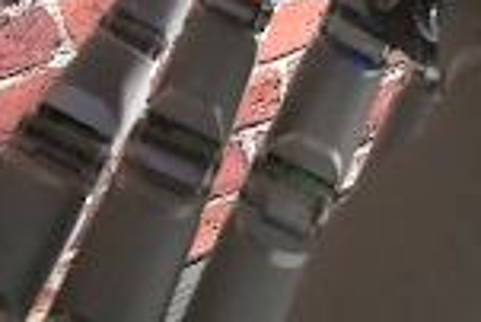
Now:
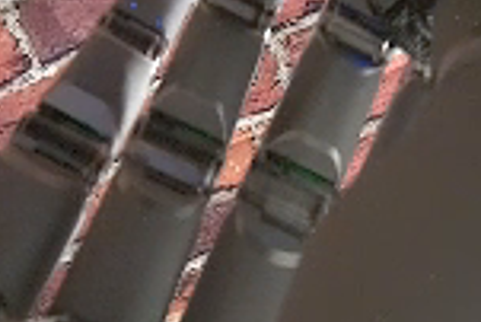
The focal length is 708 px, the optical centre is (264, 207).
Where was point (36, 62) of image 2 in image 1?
out of view
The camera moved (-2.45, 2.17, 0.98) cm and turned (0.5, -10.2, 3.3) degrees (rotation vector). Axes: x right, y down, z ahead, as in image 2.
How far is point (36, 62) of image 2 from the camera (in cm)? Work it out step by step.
In image 1: out of view, so can't triangulate
Depth ≈ 60.6 cm
